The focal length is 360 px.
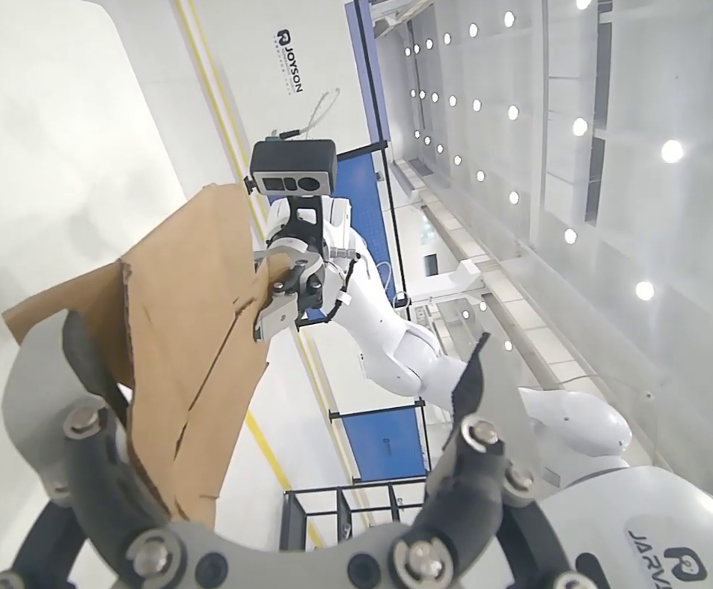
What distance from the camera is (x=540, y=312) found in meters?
5.981

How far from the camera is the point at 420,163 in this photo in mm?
7392

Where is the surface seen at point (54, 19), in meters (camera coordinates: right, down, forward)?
(-0.325, -0.306, 0.337)

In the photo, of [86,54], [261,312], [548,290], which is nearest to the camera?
[261,312]

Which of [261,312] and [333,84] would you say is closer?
[261,312]

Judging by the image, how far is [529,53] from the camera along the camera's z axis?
16.701 feet

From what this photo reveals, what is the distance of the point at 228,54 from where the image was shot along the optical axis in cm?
256.4

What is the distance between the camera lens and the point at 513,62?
5.366 metres

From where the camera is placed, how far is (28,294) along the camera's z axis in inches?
9.94

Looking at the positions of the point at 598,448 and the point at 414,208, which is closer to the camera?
the point at 598,448

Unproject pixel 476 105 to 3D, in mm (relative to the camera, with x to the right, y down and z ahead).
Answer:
(1940, -3062, 6324)

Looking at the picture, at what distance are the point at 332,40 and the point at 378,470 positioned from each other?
15.073ft

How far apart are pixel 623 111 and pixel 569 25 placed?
4.083 ft

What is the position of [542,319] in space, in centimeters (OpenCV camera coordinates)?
(282.7, 38.7, 593.9)

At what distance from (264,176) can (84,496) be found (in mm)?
264

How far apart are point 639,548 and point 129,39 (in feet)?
7.972

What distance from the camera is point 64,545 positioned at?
58 millimetres

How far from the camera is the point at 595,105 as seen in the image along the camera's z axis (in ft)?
14.663

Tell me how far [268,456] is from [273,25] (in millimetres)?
2964

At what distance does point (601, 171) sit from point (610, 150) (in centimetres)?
30.1

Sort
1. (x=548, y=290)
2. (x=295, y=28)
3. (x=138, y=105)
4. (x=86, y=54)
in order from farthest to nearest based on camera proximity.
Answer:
(x=548, y=290) → (x=295, y=28) → (x=138, y=105) → (x=86, y=54)

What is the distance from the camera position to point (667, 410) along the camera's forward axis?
431.0 centimetres

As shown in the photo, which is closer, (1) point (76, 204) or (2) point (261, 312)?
(2) point (261, 312)
